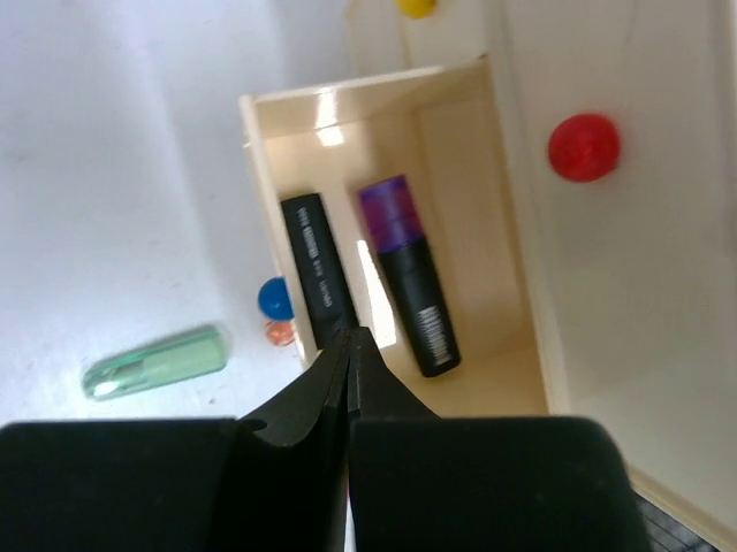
> Does the red knob sit sideways between the purple cap seen at <387, 206> and the image's left edge?
no
> Is the purple cap seen at <387, 206>'s center x pixel coordinate less than the red knob's?
yes
> After a pan to centre the green tube that stops halfway, on which side of centre does the green tube remain, right or left?
left
> With fake shallow focus locked on the nearest part of the scene, which of the red knob or the green tube would look softer?
the green tube
